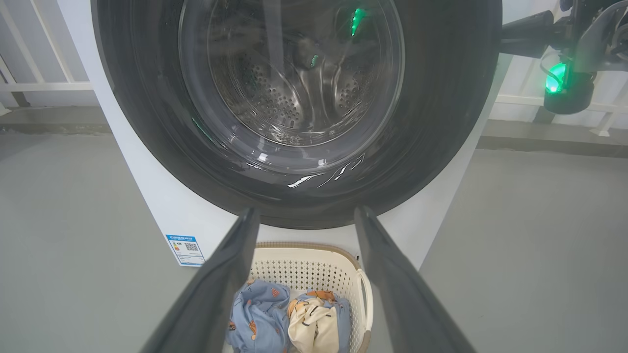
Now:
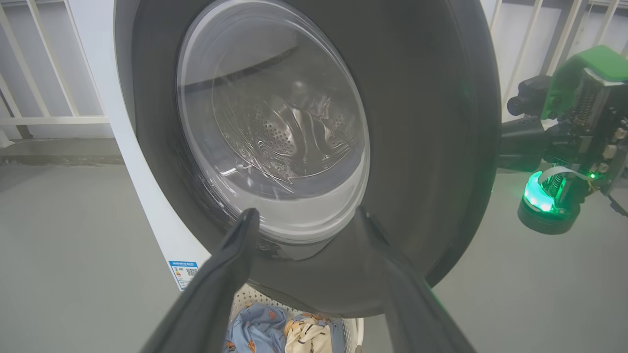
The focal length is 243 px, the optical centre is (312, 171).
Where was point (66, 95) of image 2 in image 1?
[60, 59]
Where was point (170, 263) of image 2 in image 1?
[167, 236]
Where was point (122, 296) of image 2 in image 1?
[120, 269]
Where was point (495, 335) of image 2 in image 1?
[507, 321]
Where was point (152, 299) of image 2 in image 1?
[152, 272]
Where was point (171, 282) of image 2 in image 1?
[171, 256]
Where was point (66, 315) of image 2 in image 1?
[63, 287]
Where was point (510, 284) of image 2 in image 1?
[524, 268]
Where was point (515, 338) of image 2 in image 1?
[528, 324]
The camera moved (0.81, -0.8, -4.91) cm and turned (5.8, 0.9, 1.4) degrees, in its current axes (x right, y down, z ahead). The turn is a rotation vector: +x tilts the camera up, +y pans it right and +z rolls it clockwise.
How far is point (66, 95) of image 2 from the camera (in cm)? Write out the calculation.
Same point in image 1: (60, 59)
Lens distortion: too large to triangulate
Depth by eye ≈ 106.7 cm
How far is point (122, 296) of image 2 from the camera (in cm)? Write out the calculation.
Same point in image 1: (120, 269)
Lens distortion: too large to triangulate
Depth by eye ≈ 58.2 cm
